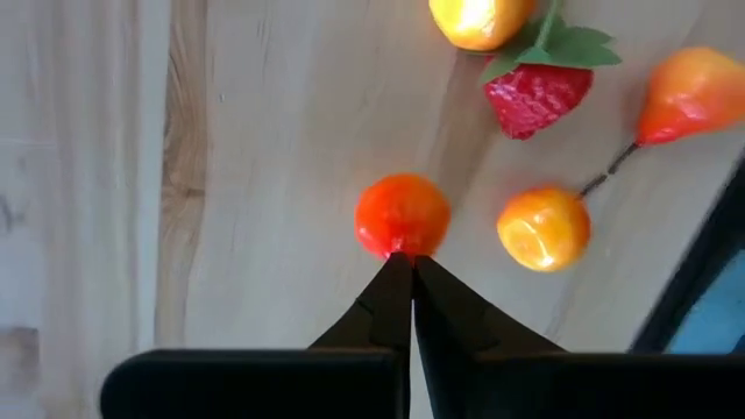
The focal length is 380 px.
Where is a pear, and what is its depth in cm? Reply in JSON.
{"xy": [686, 99], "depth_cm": 12.4}
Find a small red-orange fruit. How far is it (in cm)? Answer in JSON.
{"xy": [402, 215], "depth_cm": 11.8}
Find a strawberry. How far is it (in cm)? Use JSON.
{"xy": [537, 94], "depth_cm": 11.3}
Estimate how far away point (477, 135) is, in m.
0.142
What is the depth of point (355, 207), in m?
0.147
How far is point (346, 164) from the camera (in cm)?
14.0
